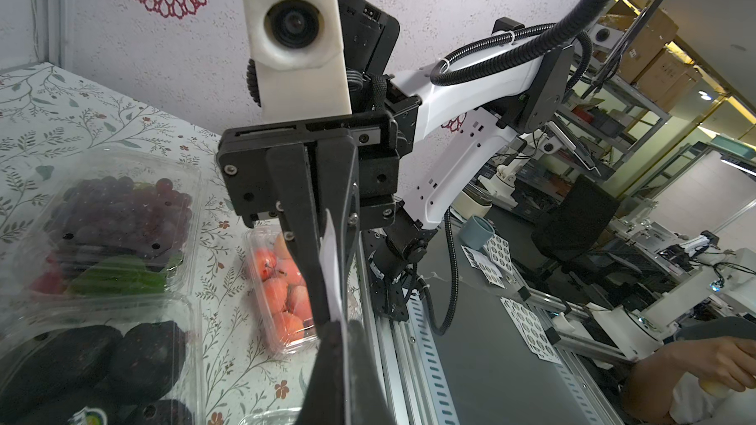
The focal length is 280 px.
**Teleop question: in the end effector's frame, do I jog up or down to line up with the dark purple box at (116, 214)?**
down

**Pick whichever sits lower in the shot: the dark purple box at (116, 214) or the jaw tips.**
the jaw tips

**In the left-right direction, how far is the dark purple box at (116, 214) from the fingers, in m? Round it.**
0.25 m to the left

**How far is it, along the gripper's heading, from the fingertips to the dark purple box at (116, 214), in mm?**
194 mm

